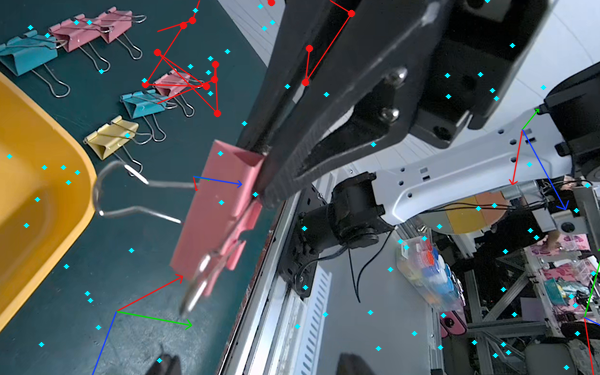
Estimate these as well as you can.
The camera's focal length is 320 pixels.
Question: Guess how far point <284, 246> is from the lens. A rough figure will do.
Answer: 488 millimetres

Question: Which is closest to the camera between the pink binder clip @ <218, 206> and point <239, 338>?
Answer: the pink binder clip @ <218, 206>

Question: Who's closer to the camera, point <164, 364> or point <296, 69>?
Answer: point <164, 364>

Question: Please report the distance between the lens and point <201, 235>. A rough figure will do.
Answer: 109 millimetres

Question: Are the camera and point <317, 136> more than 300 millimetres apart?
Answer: no

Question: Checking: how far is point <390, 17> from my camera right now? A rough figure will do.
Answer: 101 millimetres

